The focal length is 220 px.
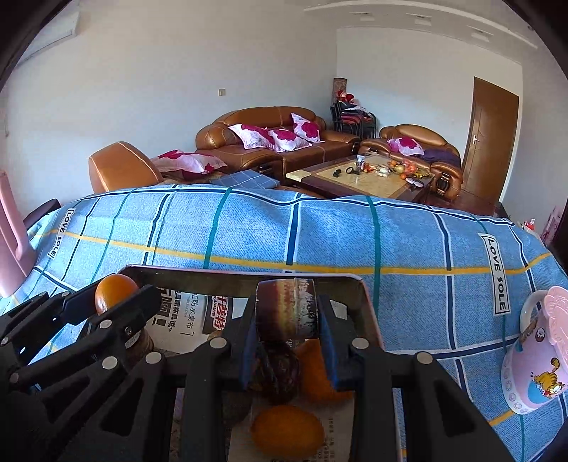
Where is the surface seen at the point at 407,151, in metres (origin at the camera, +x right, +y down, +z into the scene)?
(1.693, -1.294, 2.504)

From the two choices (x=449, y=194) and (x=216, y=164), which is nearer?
(x=216, y=164)

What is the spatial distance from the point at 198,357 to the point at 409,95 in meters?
4.29

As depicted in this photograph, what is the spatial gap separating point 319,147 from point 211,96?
4.753 ft

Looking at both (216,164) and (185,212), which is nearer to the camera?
(185,212)

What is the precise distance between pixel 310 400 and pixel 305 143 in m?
2.59

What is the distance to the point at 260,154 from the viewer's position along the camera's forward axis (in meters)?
1.80

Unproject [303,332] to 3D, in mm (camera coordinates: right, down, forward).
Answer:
(8, 41, 98)

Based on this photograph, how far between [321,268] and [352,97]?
409.8cm

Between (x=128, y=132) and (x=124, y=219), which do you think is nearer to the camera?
(x=124, y=219)

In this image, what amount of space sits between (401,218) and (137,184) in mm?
1028

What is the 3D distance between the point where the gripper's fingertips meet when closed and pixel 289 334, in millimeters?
32

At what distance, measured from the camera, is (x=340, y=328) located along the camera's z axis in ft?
0.29

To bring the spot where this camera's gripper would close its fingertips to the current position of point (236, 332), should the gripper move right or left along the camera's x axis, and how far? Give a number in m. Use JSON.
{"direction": "left", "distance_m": 0.022}

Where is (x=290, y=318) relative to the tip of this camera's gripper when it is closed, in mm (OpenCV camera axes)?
(1, -2, -31)

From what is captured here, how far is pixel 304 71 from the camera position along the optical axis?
2721 mm

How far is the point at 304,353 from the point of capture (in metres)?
0.11

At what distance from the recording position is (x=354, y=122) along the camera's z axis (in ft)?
10.07

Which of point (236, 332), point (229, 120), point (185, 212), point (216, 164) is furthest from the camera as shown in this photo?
point (229, 120)

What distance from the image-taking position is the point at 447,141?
2.64 m

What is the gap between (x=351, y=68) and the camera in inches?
119.15

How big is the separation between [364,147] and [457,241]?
3.17 m

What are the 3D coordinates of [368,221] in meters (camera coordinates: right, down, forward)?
(0.079, -0.022, 0.197)

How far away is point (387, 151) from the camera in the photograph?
8.631 ft

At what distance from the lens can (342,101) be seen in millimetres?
3097

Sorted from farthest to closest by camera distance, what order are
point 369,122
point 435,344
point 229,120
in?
point 369,122
point 229,120
point 435,344

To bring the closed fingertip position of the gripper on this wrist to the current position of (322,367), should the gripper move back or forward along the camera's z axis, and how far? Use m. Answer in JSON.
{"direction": "back", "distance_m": 0.024}
